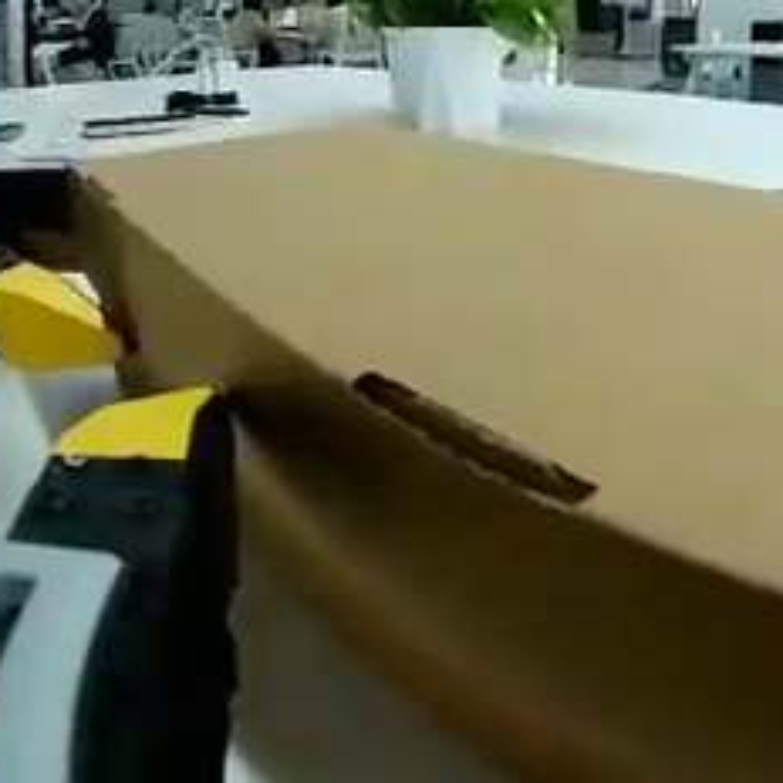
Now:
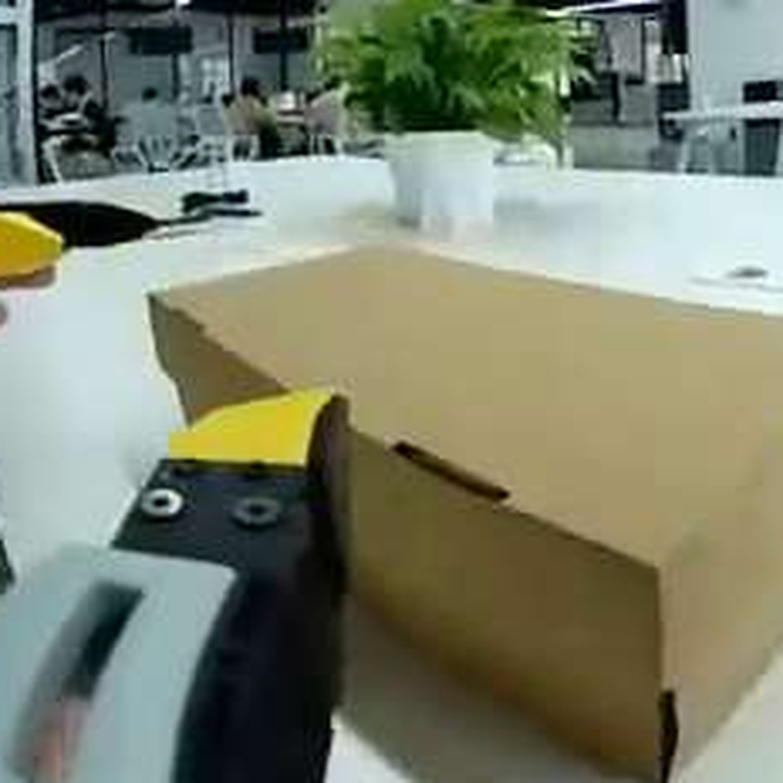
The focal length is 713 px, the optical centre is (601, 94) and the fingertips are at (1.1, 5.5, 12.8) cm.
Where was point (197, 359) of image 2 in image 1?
[149, 272]
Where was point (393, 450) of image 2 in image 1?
[354, 388]
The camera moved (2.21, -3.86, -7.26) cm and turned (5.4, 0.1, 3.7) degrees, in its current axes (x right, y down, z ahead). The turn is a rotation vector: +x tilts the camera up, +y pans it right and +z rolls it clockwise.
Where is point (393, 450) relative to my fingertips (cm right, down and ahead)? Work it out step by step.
Match in image 1: (354, 388)
Lens distortion: too large to triangulate
Depth ≈ 16.1 cm
Right of the camera ≈ -5.4 cm
Down from the camera ≈ 9.2 cm
Offset = (right, down, depth) - fingertips = (-5.4, 9.2, 16.1) - (1.1, 5.5, 12.8) = (-6.5, 3.7, 3.3) cm
Would closing now pinch that exact spot? no
